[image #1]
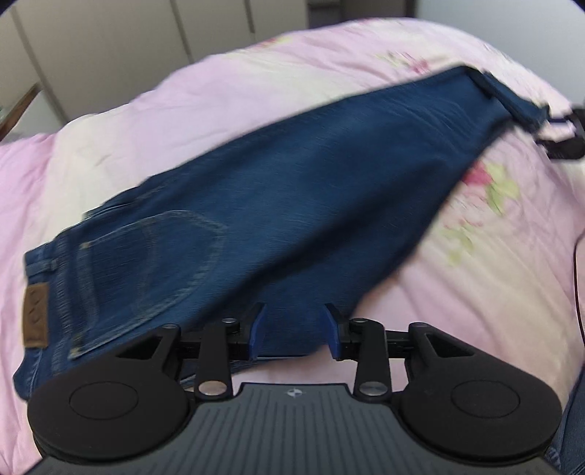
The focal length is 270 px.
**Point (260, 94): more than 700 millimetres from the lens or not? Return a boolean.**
false

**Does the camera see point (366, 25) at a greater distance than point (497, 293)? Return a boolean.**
true

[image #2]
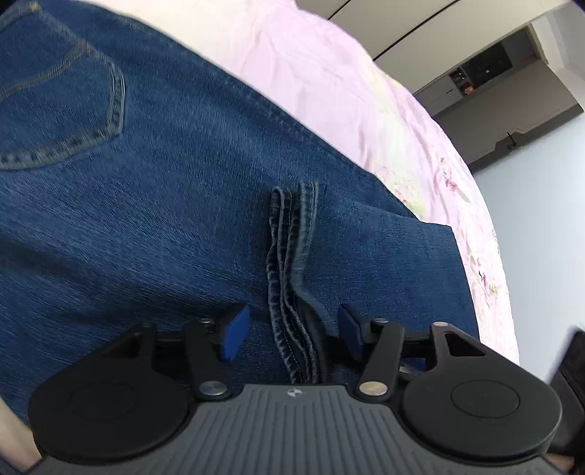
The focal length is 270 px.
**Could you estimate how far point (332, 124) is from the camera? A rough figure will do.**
346 millimetres

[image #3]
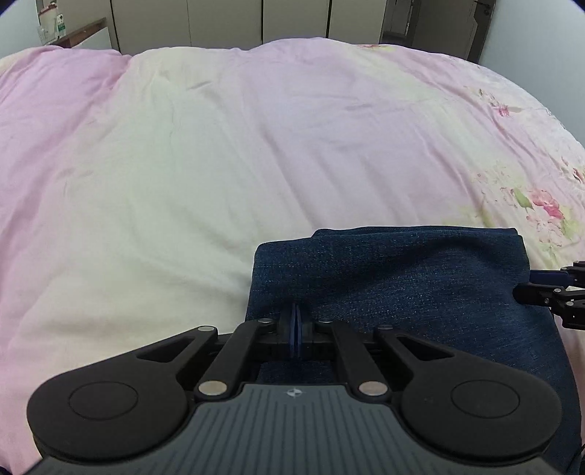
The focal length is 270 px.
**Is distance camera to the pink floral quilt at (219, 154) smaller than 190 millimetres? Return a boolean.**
false

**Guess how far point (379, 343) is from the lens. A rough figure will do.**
91 millimetres

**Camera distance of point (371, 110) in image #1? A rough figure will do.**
353 millimetres

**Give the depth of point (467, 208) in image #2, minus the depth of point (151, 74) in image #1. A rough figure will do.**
-477 millimetres

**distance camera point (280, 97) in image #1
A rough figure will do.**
394 millimetres

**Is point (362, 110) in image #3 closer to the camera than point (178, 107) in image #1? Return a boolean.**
true

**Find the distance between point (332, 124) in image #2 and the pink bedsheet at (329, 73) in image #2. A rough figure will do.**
152 millimetres

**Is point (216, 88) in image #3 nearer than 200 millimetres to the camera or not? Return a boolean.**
false

